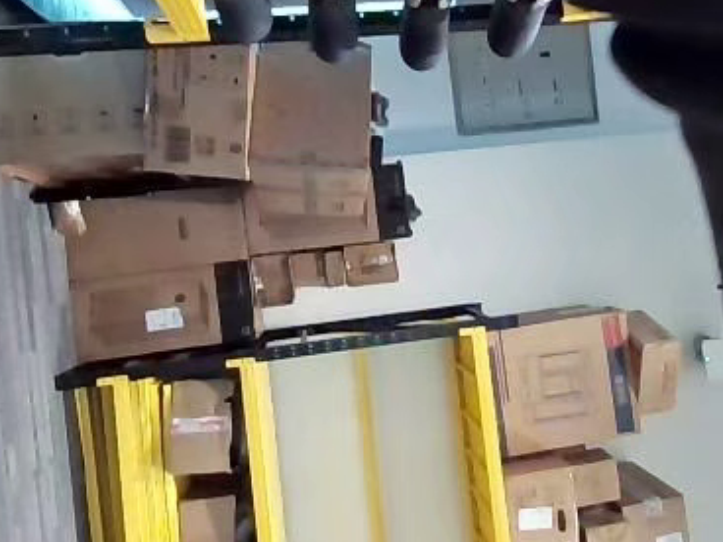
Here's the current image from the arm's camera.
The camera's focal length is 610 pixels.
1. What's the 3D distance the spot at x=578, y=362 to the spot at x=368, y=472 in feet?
2.5 ft
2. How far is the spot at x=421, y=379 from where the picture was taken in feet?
6.7 ft
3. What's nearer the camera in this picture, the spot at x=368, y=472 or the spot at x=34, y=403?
The spot at x=34, y=403
